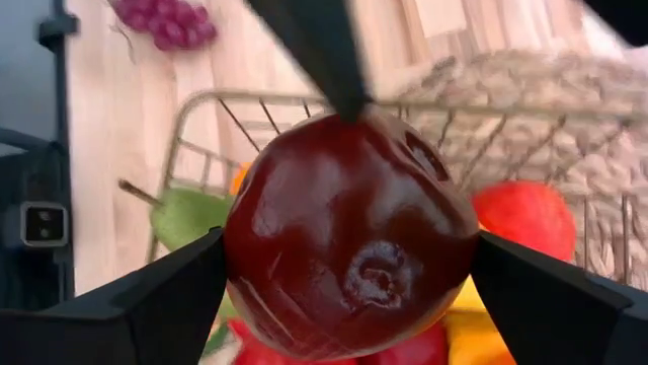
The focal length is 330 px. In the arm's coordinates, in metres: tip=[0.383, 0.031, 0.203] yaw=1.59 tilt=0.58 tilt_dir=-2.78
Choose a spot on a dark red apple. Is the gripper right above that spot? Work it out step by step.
Dark red apple: at (348, 238)
Going straight down, the gripper lands at: (354, 239)
Gap right in the image ≈ 0.002 m
Gap up in the image ≈ 0.000 m
Image right, in the arm's axes = (cos(yaw), sin(yaw)) = (cos(1.59), sin(1.59)) = (-0.019, 1.000)
Image up, in the arm's axes = (-sin(yaw), cos(yaw)) = (-1.000, -0.019)
Move = gap right × image right + gap up × image up = 0.002 × (-0.019, 1.000) + 0.000 × (-1.000, -0.019) = (0.000, 0.002) m
Target = tip + move = (0.383, 0.031) + (0.000, 0.002) = (0.383, 0.033) m
Length of the move = √(0.000² + 0.002²) = 0.002 m
Lined up (within 0.02 m)? 0.002 < 0.02, so yes
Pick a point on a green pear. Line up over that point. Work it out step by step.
Green pear: at (187, 219)
Going straight down, the gripper lands at: (354, 239)
Gap right in the image ≈ -0.090 m
Gap up in the image ≈ 0.011 m
Image right, in the arm's axes = (cos(yaw), sin(yaw)) = (cos(1.59), sin(1.59)) = (-0.019, 1.000)
Image up, in the arm's axes = (-sin(yaw), cos(yaw)) = (-1.000, -0.019)
Move = gap right × image right + gap up × image up = -0.090 × (-0.019, 1.000) + 0.011 × (-1.000, -0.019) = (-0.009, -0.090) m
Target = tip + move = (0.383, 0.031) + (-0.009, -0.090) = (0.374, -0.059) m
Length of the move = √((-0.009)² + (-0.090)²) = 0.090 m
Lined up to begin with (within 0.02 m)? 0.090 ≥ 0.02, so no
